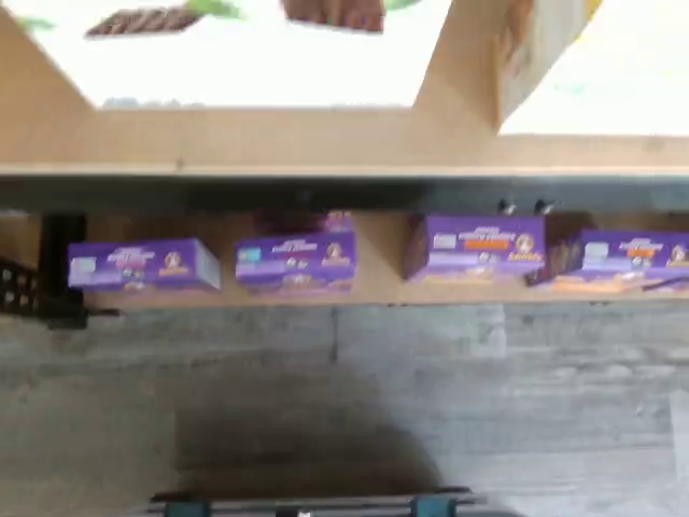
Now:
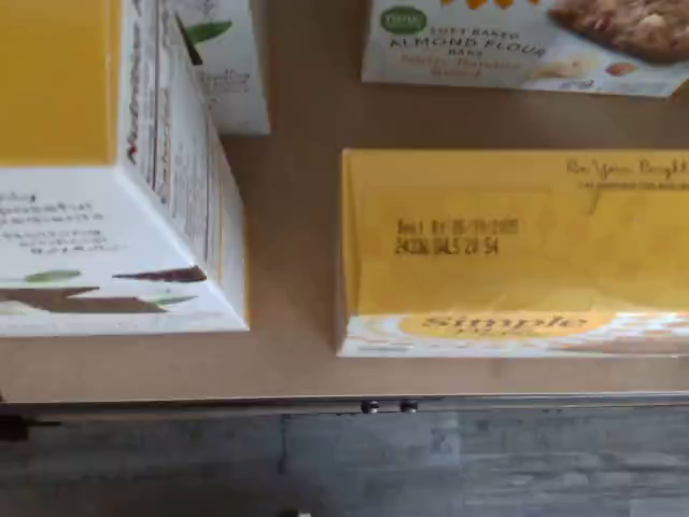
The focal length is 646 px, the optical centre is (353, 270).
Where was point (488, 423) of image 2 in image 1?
[533, 319]
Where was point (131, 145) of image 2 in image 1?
out of view
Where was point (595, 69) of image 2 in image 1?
out of view
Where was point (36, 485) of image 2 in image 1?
[96, 371]
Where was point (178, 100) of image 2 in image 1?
out of view
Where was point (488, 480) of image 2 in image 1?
[533, 371]
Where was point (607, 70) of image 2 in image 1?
out of view
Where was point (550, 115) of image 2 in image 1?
out of view
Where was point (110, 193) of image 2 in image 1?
out of view
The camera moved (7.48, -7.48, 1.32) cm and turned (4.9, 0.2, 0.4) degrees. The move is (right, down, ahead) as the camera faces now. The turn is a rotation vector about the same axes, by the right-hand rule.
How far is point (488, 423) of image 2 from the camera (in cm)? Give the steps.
Same point in image 1: (533, 319)
Lens distortion: small
Without the rotation = (533, 319) rotated by (-4.9, -0.2, -0.4) degrees = (533, 374)
Parallax in y = 374 - 423 = -49 px
Pixels from centre = 374 - 270 = 104 px
Depth = (focal length * move down - pixels from centre * move ahead) / parallax = (646 * (-7.48) - 104 * 1.32) / (-49) = (-4832.08 - 137.28) / (-49) = -4969.36 / (-49) = 101.4 cm
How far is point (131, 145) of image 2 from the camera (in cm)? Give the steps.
Same point in image 1: out of view, so can't triangulate
Depth by eye: about 10.8 cm
